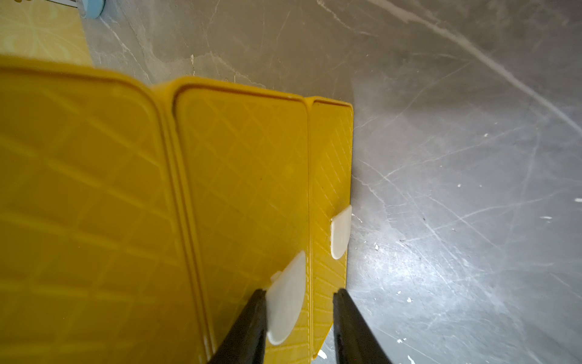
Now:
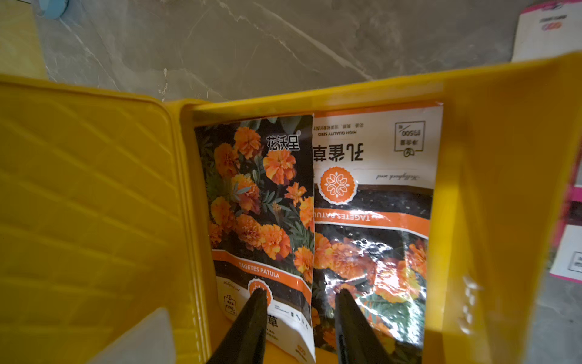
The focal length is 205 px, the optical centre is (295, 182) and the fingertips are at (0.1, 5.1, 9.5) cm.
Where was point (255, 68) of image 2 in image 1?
[286, 40]
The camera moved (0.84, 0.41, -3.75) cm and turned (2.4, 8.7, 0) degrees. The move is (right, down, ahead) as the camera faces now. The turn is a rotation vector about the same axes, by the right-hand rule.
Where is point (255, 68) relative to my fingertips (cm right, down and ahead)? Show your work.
In image 1: (286, 40)
Lens distortion: small
Without the rotation = (286, 40) rotated by (-2.4, -8.7, 0) degrees = (255, 50)
Parallax in y = 50 - 68 = -18 px
Pixels from centre = 50 - 182 = -132 px
Depth = (focal length * move down - pixels from centre * move ahead) / parallax = (205 * 0.41 - (-132) * (-3.75)) / (-18) = (84.05 - 495) / (-18) = -410.95 / (-18) = 22.8 cm
Right of the camera ≈ -4.5 cm
Down from the camera ≈ -11.9 cm
Offset = (right, down, depth) - fingertips = (-4.5, -11.9, 22.8) - (0.1, 5.1, 9.5) = (-4.6, -17.0, 13.3) cm
If I closed now, would that point be between the fingertips? no
